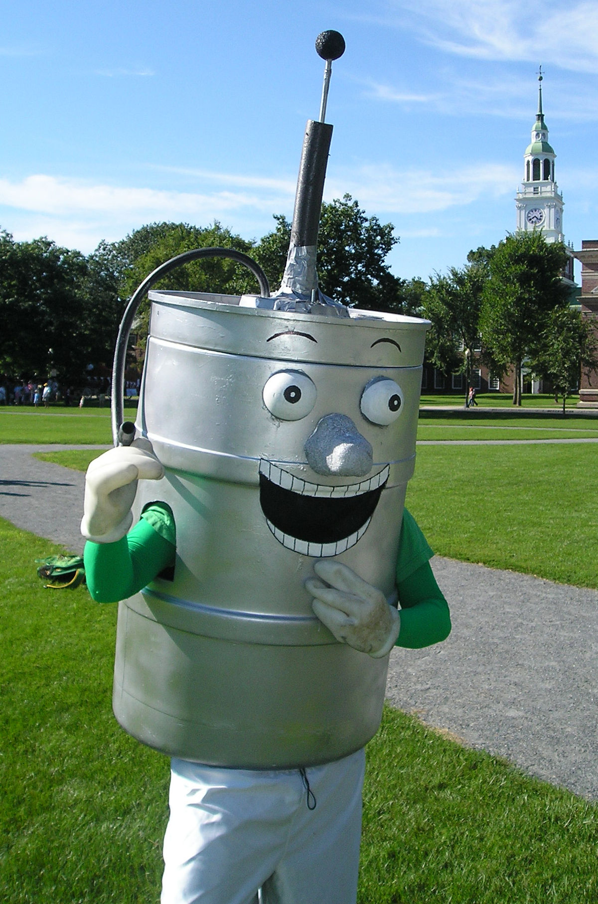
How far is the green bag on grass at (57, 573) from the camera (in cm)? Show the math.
Opposite edges: (37, 572), (84, 572)
Real size ≈ 36.4 cm
Size in pixels = 84 - 37 = 47 px
Focal length ≈ 810 px
Depth = focal length · real size / size in pixels = 810 · 36.4 / 47 = 627.3 cm
